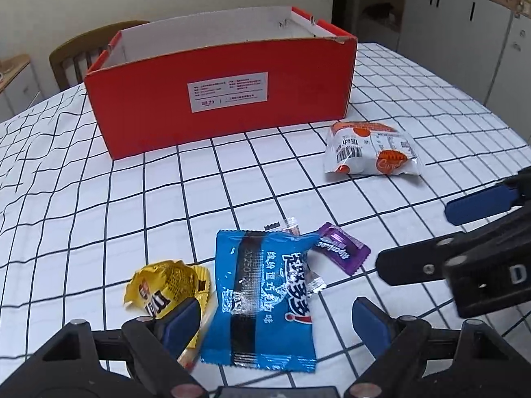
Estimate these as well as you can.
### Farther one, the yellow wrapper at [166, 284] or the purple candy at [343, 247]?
The purple candy

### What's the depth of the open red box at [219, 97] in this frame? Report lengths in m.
Roughly 0.283 meters

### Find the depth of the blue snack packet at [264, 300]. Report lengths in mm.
Roughly 172 millimeters

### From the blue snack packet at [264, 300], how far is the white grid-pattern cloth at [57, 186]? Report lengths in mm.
Roughly 279 millimeters

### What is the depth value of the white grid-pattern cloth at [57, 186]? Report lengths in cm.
Roughly 27.8 centimeters

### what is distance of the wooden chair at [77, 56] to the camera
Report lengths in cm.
Roughly 82.7 centimeters

